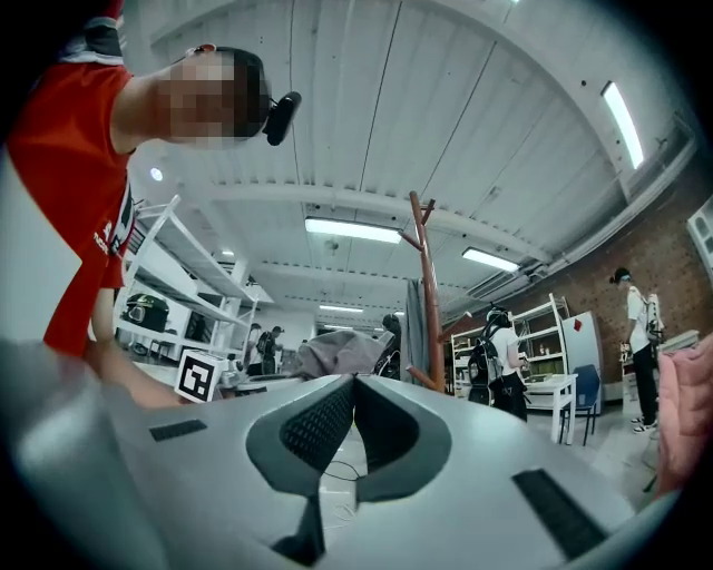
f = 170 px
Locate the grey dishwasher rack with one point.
not in this picture
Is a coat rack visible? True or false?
true
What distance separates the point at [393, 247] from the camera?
roughly 8 feet
